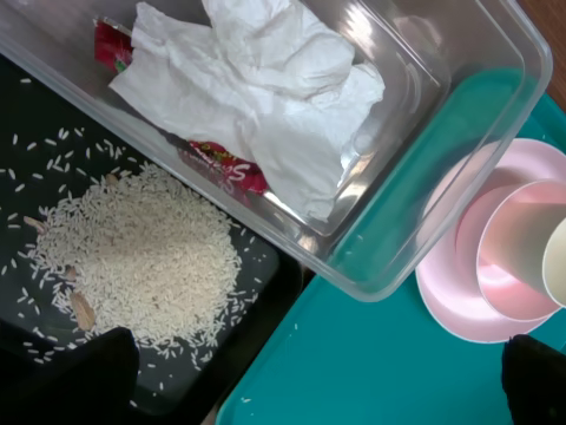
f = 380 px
**Question:** How far away along the pointing direction is the pink plate at (534, 161) from the gripper fingertips?
(A) 253.9 centimetres (B) 25.5 centimetres (C) 54.9 centimetres (D) 118.0 centimetres
**Answer:** B

**Question:** What vertical offset, in the gripper frame, lies between the tissue at (251, 84) and the gripper's approach axis?
(A) up: 4.1 centimetres (B) down: 4.1 centimetres
**Answer:** A

**Question:** Camera distance of the red printed wrapper at (241, 172)?
(A) 25.6 centimetres (B) 54.1 centimetres
**Answer:** A

**Question:** Does reaching the pink plate at (534, 161) mean moving the hand left or right?
(A) left (B) right
**Answer:** B

